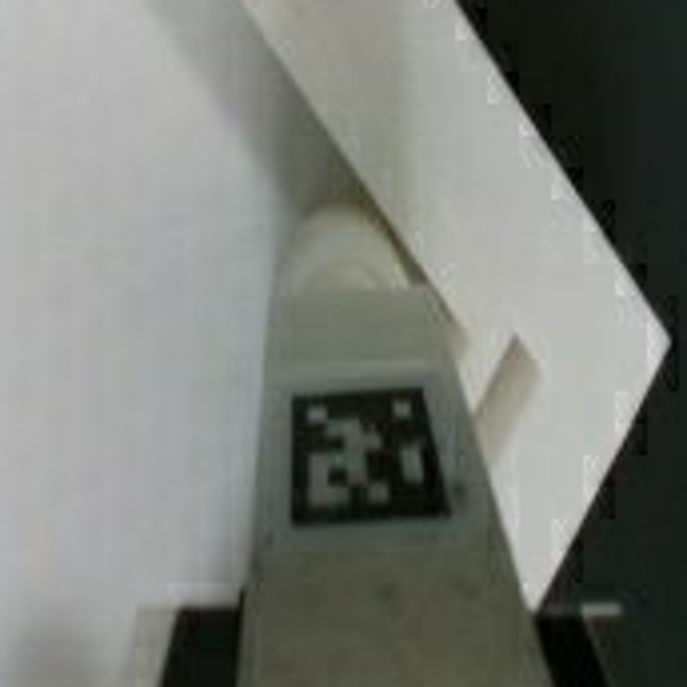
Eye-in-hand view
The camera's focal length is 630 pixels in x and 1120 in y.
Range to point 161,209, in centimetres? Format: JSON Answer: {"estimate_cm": 15.2}
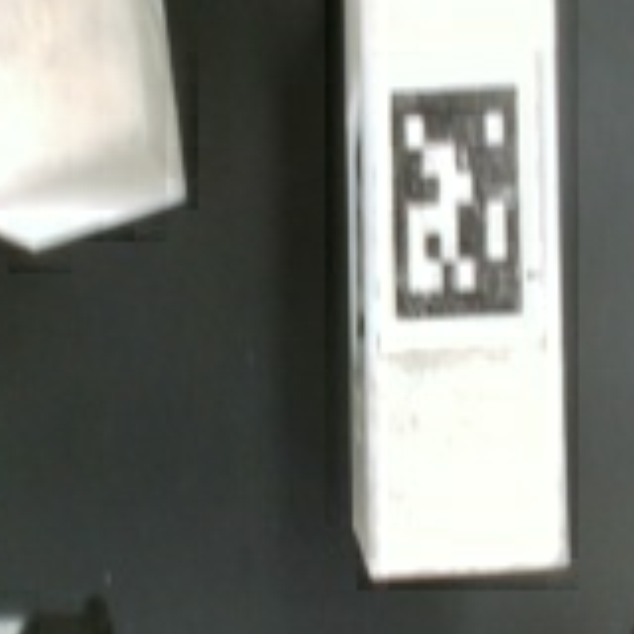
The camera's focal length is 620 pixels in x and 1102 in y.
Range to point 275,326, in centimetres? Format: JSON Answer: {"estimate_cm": 12.3}
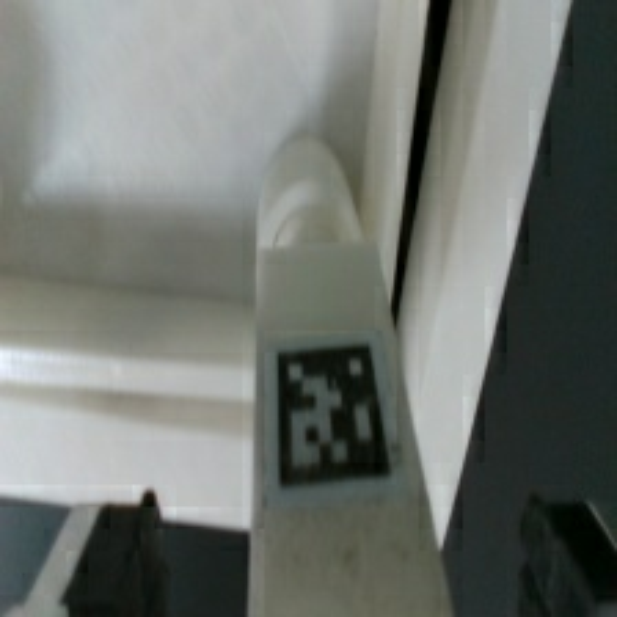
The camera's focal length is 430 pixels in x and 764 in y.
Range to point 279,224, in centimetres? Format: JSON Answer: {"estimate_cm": 12.4}
